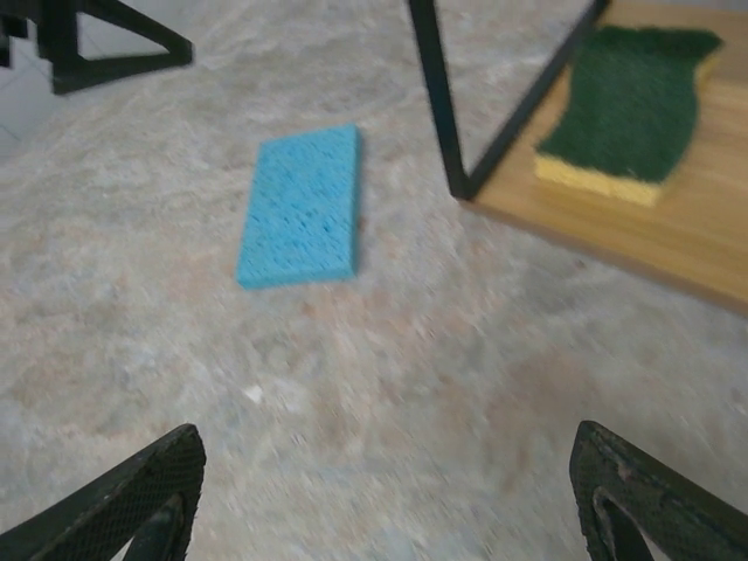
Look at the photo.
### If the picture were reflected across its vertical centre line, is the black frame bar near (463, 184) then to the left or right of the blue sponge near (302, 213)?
left

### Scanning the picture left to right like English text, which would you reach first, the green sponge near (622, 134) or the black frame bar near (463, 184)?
the black frame bar

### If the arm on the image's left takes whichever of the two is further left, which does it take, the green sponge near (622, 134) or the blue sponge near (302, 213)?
the blue sponge

